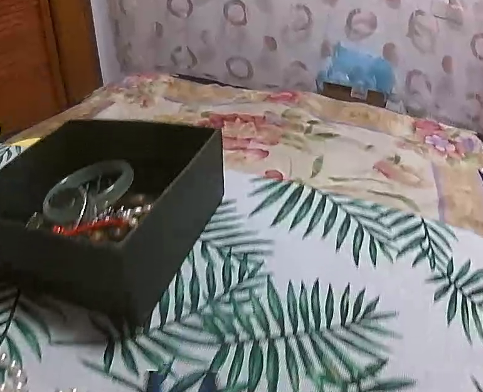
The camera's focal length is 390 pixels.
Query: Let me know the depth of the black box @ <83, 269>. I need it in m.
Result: 0.17
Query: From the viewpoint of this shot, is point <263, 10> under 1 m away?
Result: No
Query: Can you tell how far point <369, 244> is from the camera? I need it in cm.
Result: 25
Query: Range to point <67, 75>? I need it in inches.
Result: 52
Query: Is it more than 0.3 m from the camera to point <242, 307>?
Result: No
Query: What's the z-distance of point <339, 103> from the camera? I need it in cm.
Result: 129
